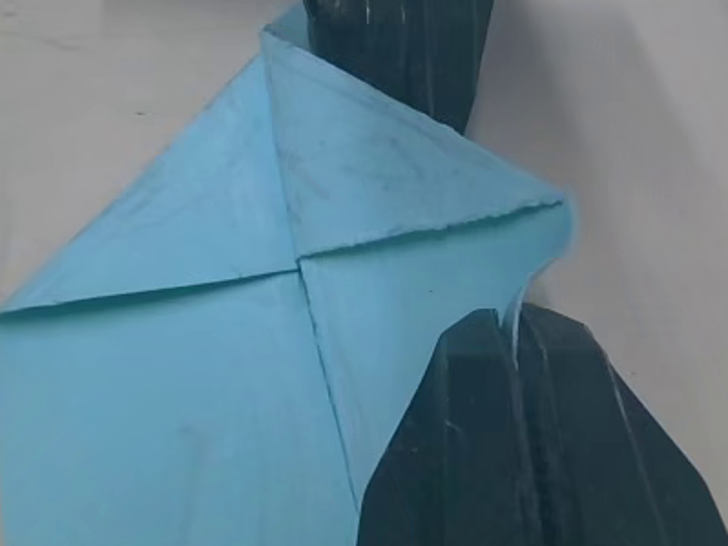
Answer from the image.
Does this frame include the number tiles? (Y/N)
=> N
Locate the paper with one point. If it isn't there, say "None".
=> (176, 402)
